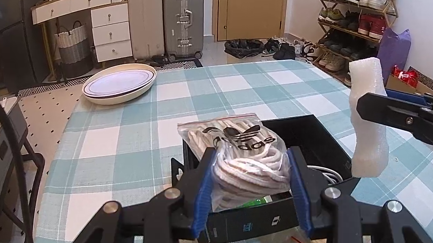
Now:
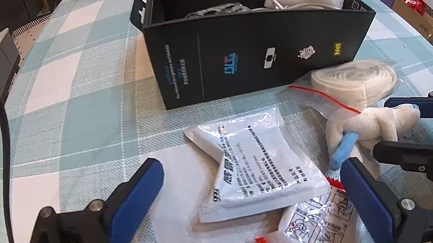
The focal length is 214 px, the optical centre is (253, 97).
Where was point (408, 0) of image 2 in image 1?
[401, 75]
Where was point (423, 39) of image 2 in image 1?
[414, 140]
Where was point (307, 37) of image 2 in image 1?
hidden
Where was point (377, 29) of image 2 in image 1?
hidden
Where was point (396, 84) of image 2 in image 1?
hidden
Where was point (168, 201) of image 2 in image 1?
out of view
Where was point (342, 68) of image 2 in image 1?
hidden
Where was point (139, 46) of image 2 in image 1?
hidden
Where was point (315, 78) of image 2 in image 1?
hidden
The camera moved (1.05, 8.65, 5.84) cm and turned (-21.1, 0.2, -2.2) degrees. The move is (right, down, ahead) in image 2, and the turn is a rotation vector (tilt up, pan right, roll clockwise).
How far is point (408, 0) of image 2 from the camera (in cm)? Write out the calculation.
In image 1: (401, 75)
Lens distortion: too large to triangulate
Depth ≈ 89.9 cm
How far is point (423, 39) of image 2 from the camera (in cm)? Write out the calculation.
In image 1: (414, 140)
Lens distortion: too large to triangulate
Depth ≈ 31.2 cm
